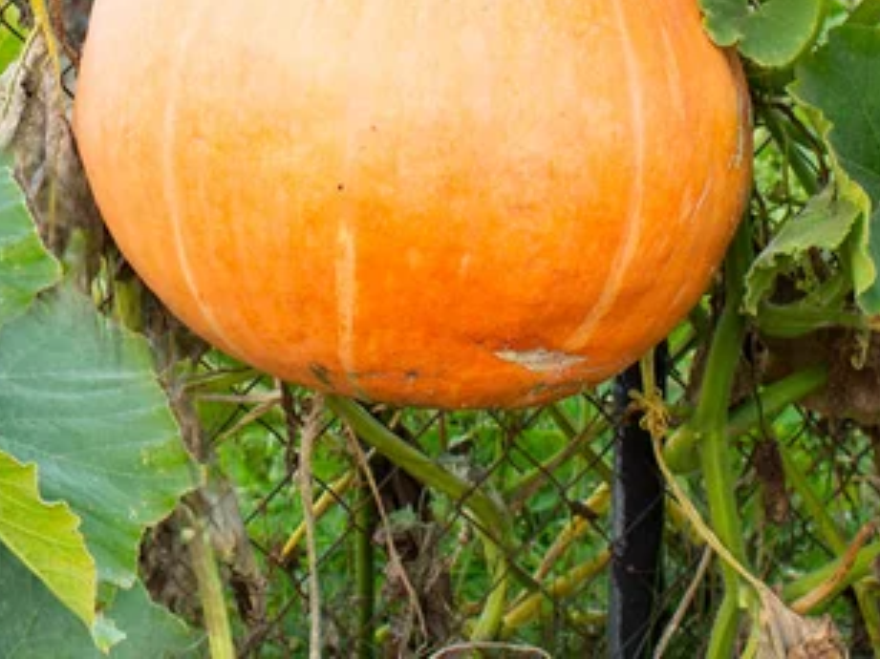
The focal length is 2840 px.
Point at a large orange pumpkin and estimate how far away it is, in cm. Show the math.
Position in the image: (408, 121)
Edges: (93, 24), (735, 219)
Size in the image = √((735 - 93)² + (219 - 24)²) = 671 px
Physical size ≈ 29.3 cm
Distance from the camera = focal length × physical size / size in the image = 2840 × 29.3 / 671 = 124.0 cm
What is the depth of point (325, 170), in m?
1.210
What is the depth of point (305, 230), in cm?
121.8
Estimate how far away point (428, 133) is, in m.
1.209
